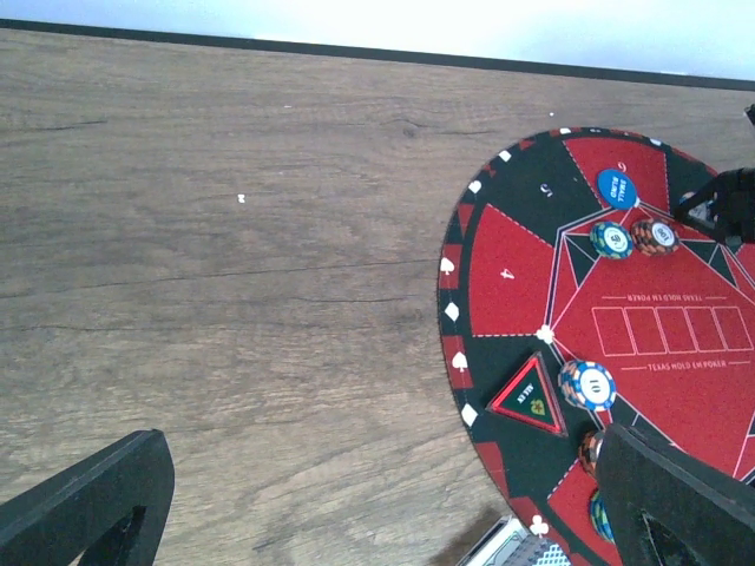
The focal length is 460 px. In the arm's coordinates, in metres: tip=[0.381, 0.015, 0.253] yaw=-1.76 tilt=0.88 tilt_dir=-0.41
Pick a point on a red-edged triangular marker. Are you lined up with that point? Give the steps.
Red-edged triangular marker: pixel (525, 400)
Where the gripper would land if it went straight down: (293, 479)
Error right in the image ≈ 0.179 m
Error up in the image ≈ 0.058 m
Image right, in the arm's axes = (cos(yaw), sin(yaw)) = (cos(-1.76), sin(-1.76)) = (-0.188, -0.982)
Image up, in the arm's axes = (-sin(yaw), cos(yaw)) = (0.982, -0.188)
Move = error right · image right + error up · image up = 0.179 · (-0.188, -0.982) + 0.058 · (0.982, -0.188) = (0.023, -0.187) m
Target = tip + move = (0.381, 0.015) + (0.023, -0.187) = (0.404, -0.172) m
Distance to move = √(0.023² + (-0.187)²) = 0.188 m
Lined up (within 0.02 m)? 0.188 ≥ 0.02, so no
